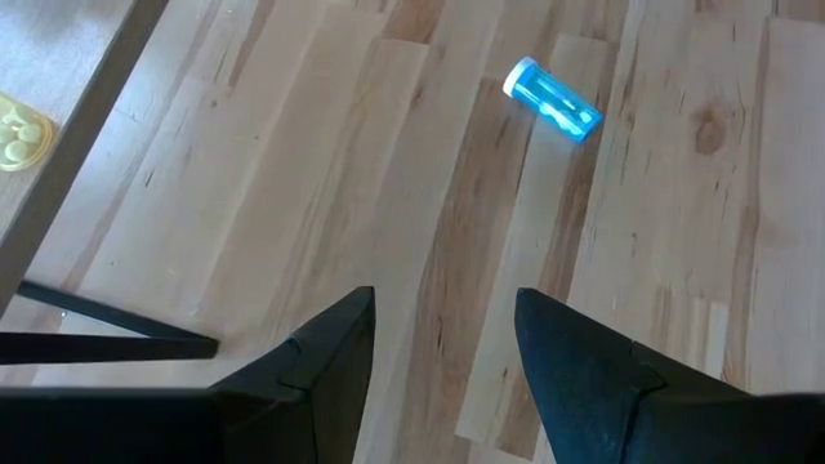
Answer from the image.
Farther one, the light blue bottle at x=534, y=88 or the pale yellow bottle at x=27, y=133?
the light blue bottle
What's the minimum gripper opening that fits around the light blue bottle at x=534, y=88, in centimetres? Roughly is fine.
about 2 centimetres
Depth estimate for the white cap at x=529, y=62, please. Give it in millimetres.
about 269 millimetres
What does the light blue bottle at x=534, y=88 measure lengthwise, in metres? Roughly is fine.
about 0.06 metres
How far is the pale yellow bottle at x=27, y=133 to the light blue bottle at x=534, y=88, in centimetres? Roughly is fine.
about 25 centimetres
